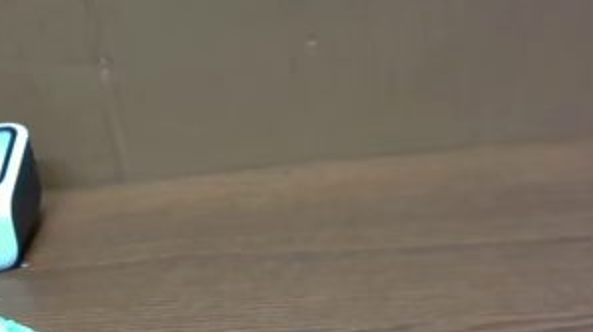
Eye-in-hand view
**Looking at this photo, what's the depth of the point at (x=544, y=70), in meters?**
0.610m.

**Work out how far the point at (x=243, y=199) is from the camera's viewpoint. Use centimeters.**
57.2cm.

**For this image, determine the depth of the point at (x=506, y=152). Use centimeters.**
61.8cm.

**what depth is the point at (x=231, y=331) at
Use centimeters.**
40.2cm.

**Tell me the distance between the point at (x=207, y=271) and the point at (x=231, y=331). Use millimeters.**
75mm.

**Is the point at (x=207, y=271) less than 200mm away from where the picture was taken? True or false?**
False.

